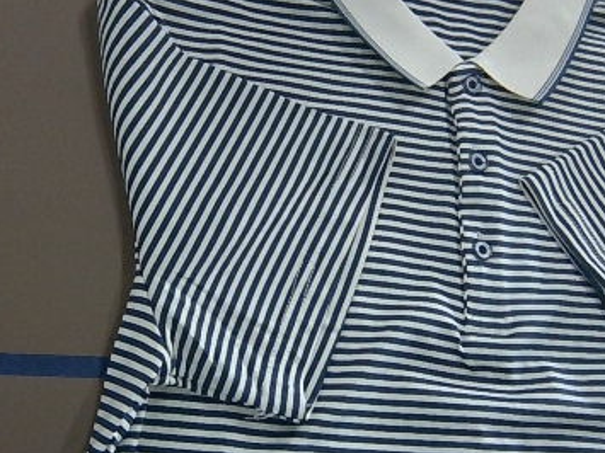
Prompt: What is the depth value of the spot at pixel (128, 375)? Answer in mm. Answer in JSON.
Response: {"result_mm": 349}

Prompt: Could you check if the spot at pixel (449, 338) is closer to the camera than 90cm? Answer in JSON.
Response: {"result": true}

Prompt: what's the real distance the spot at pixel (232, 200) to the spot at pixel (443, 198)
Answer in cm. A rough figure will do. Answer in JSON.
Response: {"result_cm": 12}

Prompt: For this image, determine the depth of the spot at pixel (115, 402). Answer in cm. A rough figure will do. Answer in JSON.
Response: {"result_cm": 34}

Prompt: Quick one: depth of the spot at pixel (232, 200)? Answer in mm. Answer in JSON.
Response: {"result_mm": 397}

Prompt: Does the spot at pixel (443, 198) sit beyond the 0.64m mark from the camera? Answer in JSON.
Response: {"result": false}

